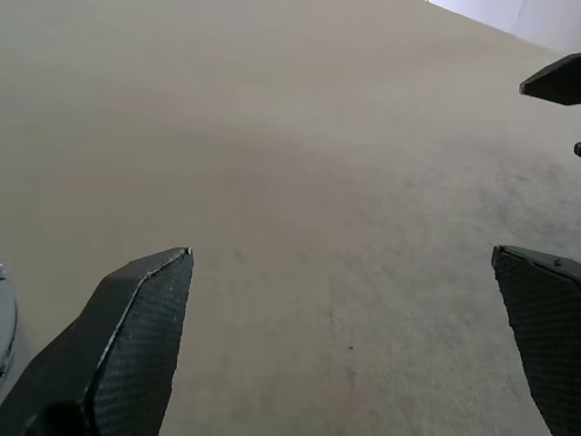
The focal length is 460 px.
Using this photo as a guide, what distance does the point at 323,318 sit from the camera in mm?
170

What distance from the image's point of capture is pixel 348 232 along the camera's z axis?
215mm

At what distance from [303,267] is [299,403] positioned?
6.2 centimetres

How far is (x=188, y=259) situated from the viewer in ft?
0.329

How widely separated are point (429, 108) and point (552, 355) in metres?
0.309

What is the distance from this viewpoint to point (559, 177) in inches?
11.69

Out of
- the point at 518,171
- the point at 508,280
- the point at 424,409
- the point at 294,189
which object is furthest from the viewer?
the point at 518,171

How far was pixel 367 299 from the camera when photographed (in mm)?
181

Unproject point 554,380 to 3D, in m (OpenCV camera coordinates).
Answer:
(0.046, 0.028, 0.079)

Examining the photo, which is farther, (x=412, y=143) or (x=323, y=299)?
(x=412, y=143)

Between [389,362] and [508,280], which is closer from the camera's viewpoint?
[508,280]

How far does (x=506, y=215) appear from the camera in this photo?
0.823 feet

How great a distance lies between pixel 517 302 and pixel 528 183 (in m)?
0.218

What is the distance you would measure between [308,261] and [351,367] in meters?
0.052

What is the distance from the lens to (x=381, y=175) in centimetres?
26.3

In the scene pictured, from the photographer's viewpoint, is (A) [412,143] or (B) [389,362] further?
(A) [412,143]

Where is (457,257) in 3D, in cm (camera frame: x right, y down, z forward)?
(7.7, 1.8, 21.3)

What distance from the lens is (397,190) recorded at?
0.828 feet

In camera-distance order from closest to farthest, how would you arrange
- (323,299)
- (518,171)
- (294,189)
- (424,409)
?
1. (424,409)
2. (323,299)
3. (294,189)
4. (518,171)

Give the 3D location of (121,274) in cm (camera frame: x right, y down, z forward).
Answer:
(-2.9, 1.0, 7.8)

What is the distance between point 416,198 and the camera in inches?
9.80

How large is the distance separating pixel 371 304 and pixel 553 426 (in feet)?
0.334
